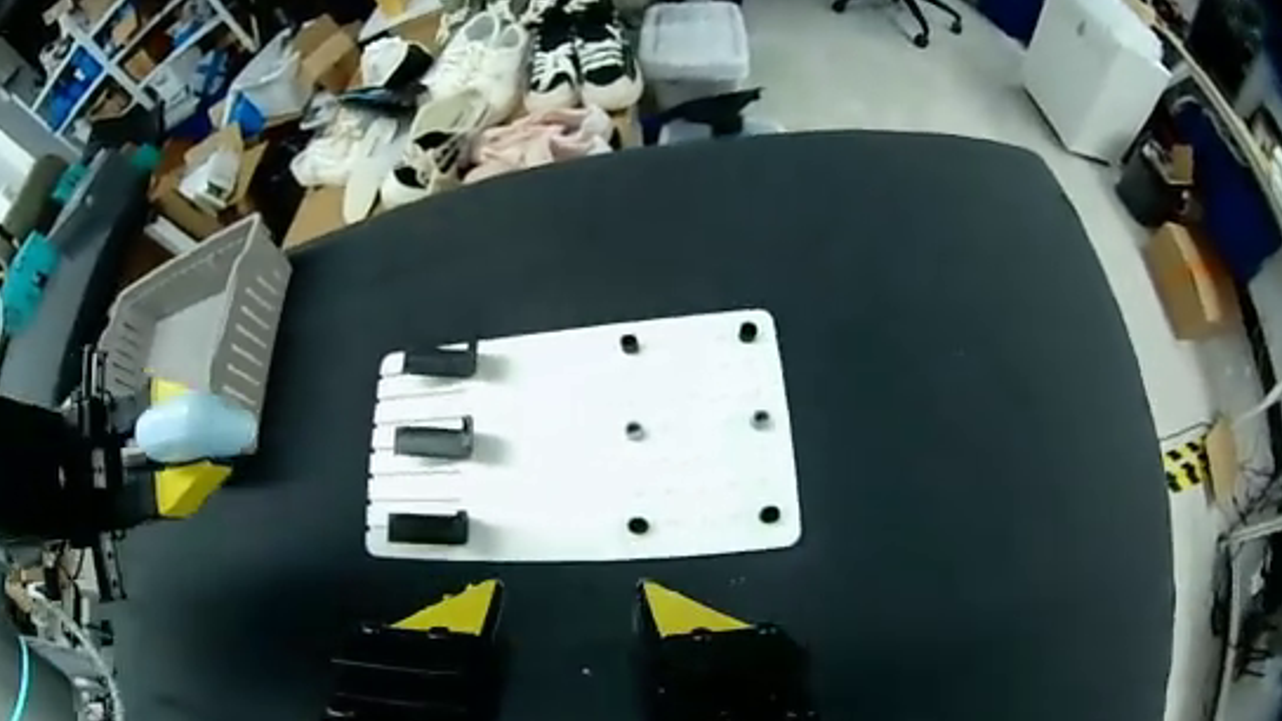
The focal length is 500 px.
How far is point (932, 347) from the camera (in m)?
0.289
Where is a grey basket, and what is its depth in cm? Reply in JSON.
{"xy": [196, 323], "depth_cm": 50.5}
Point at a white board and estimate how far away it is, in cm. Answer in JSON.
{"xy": [557, 484], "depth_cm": 32.0}
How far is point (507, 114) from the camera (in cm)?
79.6
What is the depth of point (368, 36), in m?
1.068
